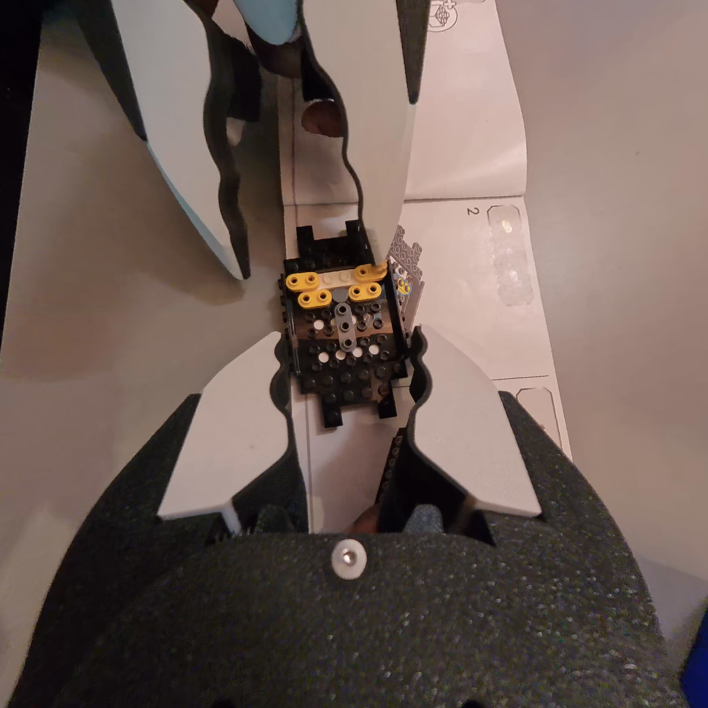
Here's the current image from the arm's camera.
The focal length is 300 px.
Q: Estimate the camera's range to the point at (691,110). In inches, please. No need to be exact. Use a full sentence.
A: The camera's distance to the point at (691,110) comes out to 7 inches.
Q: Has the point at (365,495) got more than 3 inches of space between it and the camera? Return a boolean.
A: true
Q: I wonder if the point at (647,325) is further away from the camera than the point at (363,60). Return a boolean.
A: true
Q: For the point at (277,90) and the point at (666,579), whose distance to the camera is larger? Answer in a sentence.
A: Of the point at (277,90) and the point at (666,579), the camera is farther from the point at (277,90).
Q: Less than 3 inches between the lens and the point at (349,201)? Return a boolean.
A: false
